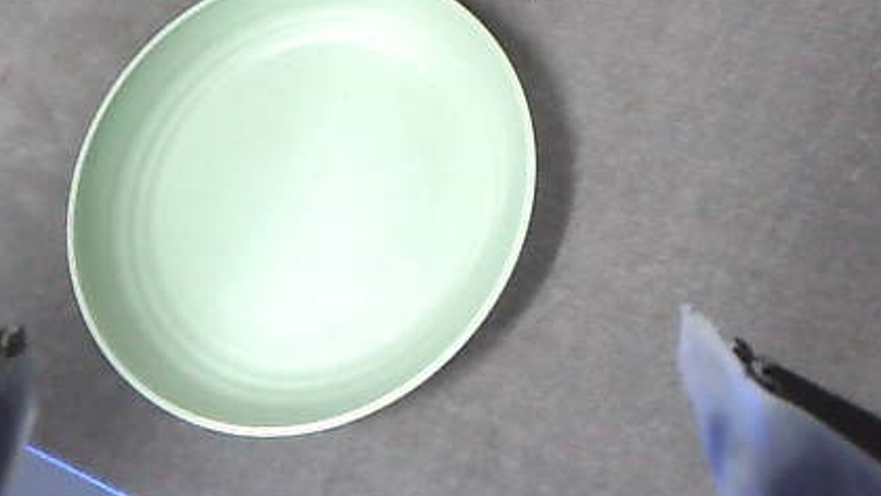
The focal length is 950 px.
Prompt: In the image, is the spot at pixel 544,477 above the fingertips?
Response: no

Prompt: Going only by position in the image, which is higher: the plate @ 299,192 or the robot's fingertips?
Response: the plate @ 299,192

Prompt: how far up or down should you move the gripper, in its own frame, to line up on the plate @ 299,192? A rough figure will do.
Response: 0.08 meters down

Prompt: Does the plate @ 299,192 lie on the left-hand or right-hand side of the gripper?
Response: left

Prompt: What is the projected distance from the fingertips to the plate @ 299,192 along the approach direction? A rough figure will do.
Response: about 0.25 meters

